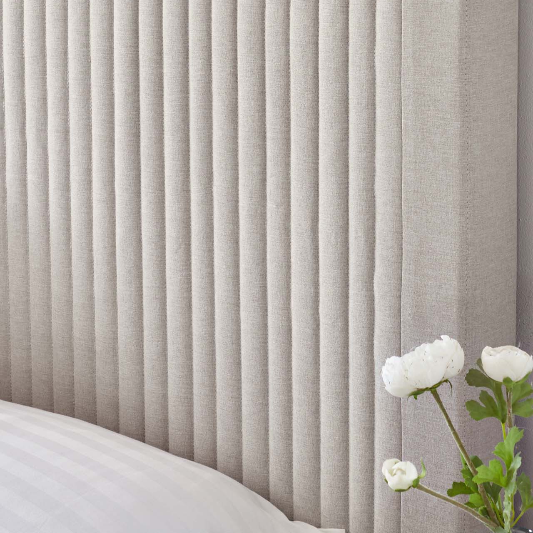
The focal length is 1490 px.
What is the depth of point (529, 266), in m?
1.390
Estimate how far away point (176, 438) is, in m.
1.526
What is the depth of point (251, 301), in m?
1.440
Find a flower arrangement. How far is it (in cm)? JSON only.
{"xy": [493, 402], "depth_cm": 122.5}
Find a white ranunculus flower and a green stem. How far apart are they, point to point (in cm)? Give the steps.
White ranunculus flower: at (422, 366), depth ≈ 116.5 cm
Green stem: at (466, 457), depth ≈ 121.1 cm
Difference across the image ≈ 8.8 cm
Depth difference = 121.1 - 116.5 = 4.6 cm
Distance = √(difference across the image² + depth difference²) = √(8.8² + 4.6²) = 9.9 cm
